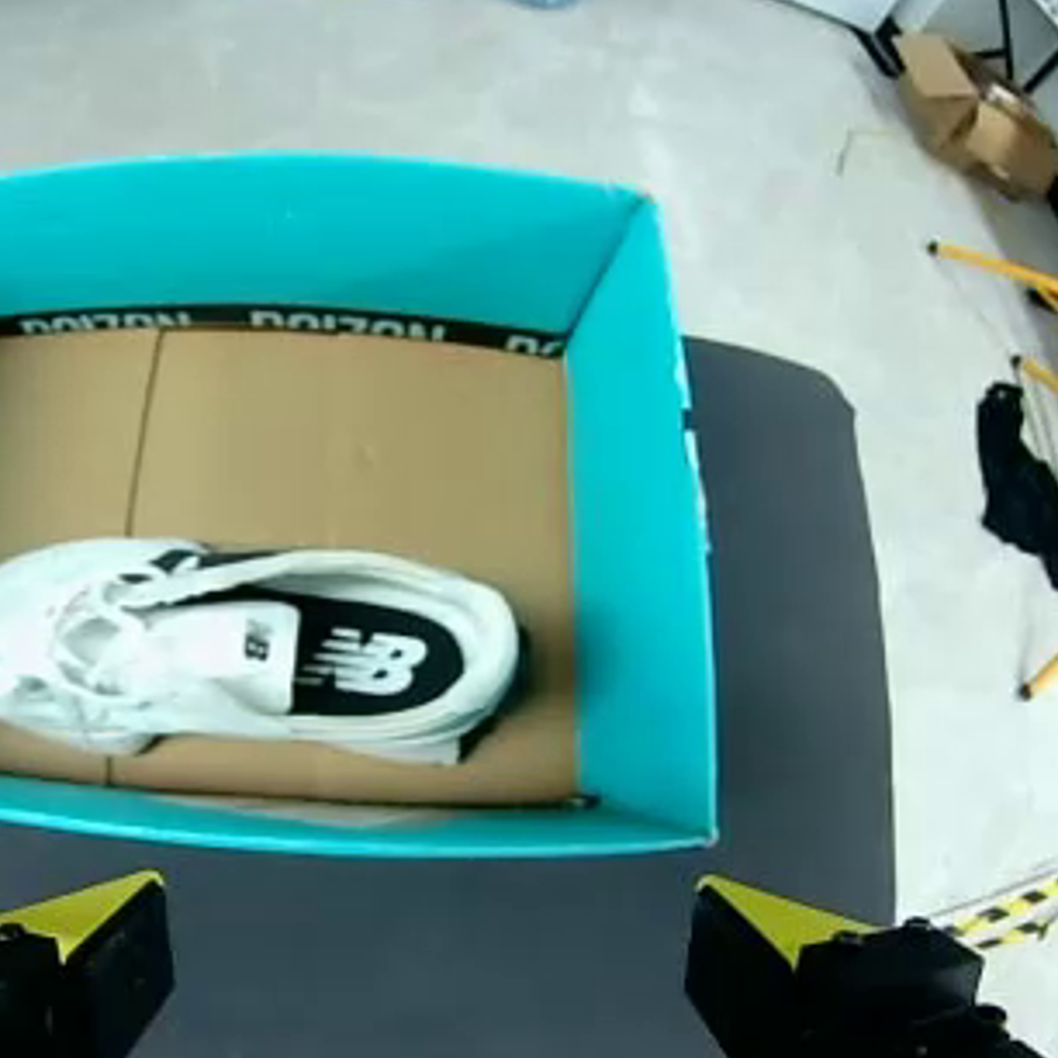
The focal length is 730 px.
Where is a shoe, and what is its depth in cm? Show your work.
Location: (108, 644)
Edge pixels: (225, 735), (231, 555)
Size in the image = sqrt((231 - 225)^2 + (735 - 555)^2) = 180 px
Real size: about 7.7 cm
Distance from the camera = focal length * real size / size in the image = 730 * 7.7 / 180 = 31.2 cm
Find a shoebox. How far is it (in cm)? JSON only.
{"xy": [416, 361], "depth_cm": 41.7}
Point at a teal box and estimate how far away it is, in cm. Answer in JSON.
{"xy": [554, 264], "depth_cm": 34.4}
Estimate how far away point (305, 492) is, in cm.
39.9
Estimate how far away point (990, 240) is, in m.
1.610
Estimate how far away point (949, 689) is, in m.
1.295
